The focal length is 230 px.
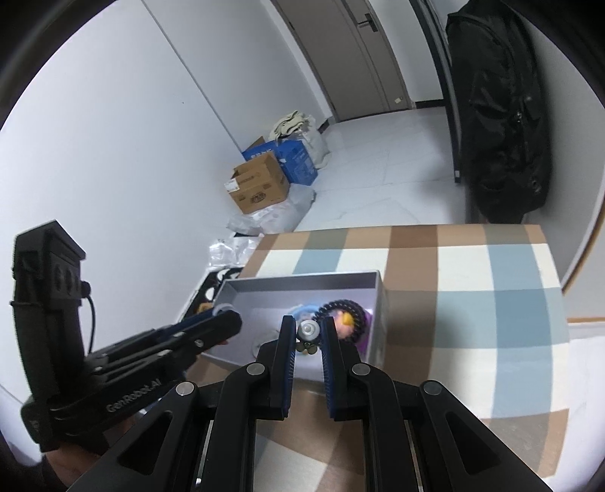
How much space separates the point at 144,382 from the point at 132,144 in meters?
1.08

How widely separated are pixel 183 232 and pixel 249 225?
0.33m

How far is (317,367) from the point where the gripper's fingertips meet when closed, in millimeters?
109

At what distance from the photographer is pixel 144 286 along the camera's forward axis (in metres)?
0.81

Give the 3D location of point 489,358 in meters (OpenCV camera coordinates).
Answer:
(0.157, 0.082, 0.144)

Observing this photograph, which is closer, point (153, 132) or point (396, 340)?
point (396, 340)

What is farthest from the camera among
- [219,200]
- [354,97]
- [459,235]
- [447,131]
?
[354,97]

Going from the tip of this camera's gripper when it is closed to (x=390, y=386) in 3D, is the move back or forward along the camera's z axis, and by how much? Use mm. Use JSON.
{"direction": "back", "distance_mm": 66}

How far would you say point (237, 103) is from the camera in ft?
3.84

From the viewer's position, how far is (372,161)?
1.31m

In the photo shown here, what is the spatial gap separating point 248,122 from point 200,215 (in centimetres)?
72.8

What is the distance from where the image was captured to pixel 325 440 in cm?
16.1

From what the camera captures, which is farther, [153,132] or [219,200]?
[219,200]

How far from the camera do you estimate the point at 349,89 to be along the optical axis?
1836mm

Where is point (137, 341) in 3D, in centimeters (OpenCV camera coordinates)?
(-13.3, 6.0, 13.8)

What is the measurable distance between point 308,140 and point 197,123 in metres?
0.69

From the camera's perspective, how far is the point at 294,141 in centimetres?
126.8

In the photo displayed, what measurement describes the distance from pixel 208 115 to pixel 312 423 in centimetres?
138.7

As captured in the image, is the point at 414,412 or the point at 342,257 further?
the point at 342,257

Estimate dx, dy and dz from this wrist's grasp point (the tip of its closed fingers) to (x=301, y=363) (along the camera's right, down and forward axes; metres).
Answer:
(-0.008, 0.066, 0.095)

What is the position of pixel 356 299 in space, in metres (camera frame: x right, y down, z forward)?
(0.046, 0.035, 0.220)

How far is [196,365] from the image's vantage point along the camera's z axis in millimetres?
278

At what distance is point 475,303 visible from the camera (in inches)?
7.22

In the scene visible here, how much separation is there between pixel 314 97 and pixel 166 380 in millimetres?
2600

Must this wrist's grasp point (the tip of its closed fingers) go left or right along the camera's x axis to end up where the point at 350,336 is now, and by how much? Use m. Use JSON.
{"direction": "right", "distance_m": 0.036}

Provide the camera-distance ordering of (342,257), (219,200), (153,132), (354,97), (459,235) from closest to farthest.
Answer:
(459,235) → (342,257) → (153,132) → (219,200) → (354,97)

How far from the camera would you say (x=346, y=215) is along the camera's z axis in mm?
1068
